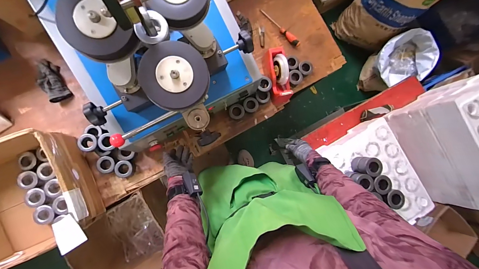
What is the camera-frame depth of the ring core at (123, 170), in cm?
77.7
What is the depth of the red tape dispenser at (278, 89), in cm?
82.9
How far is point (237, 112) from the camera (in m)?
0.824
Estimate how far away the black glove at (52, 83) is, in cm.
76.9
